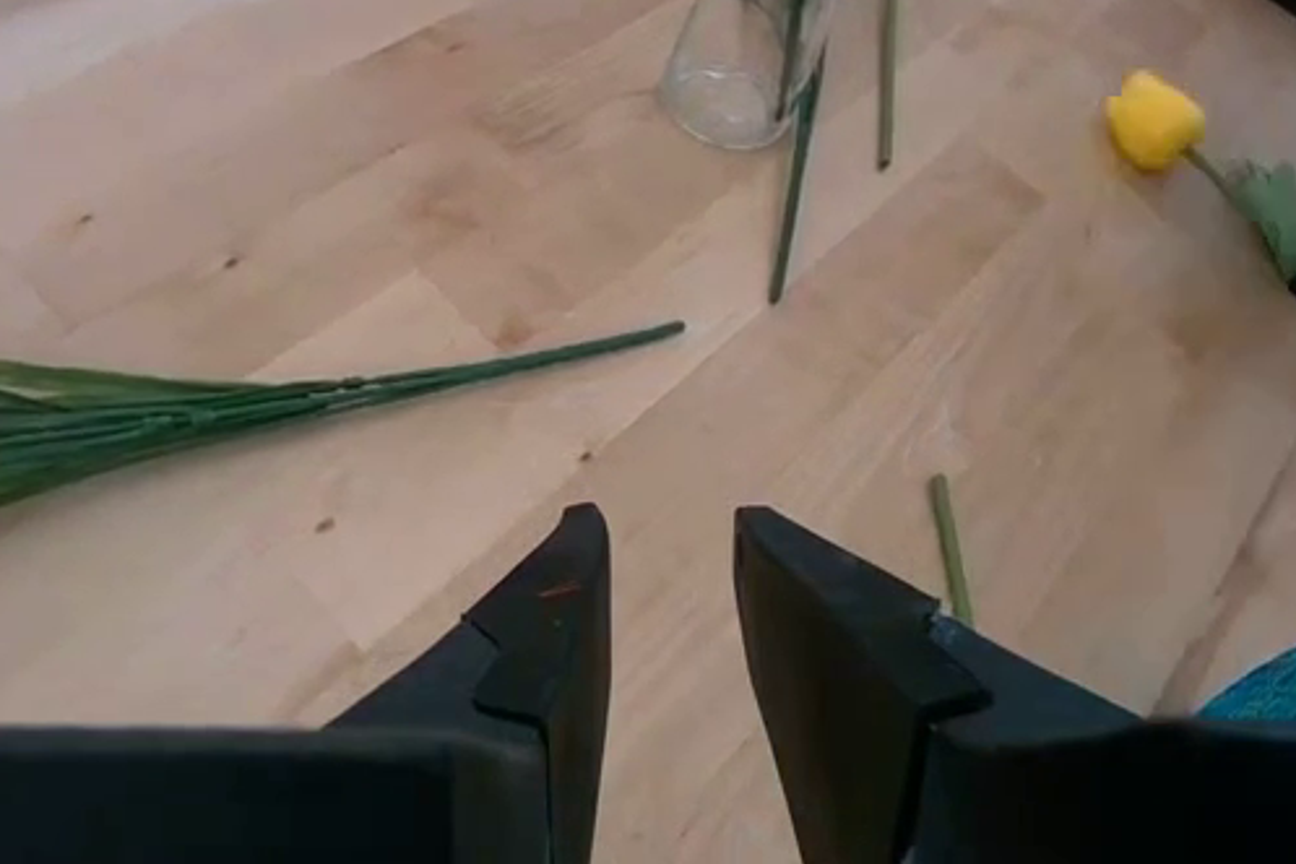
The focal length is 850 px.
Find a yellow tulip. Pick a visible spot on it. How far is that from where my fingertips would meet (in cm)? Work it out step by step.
Where the fingertips would meet: at (665, 554), depth ≈ 11.0 cm
Yellow tulip: at (1156, 121), depth ≈ 39.6 cm
Ahead = object depth - fingertip depth = 39.6 - 11.0 = 28.6 cm
Right of the fingertips ≈ 26.1 cm
Down from the fingertips ≈ -15.5 cm
Straight-line distance = √(ahead² + right² + down²) = √(28.6² + 26.1² + (-15.5)²) = 41.7 cm
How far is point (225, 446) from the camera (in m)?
0.261
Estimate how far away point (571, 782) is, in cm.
6.9
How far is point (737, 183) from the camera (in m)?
0.352
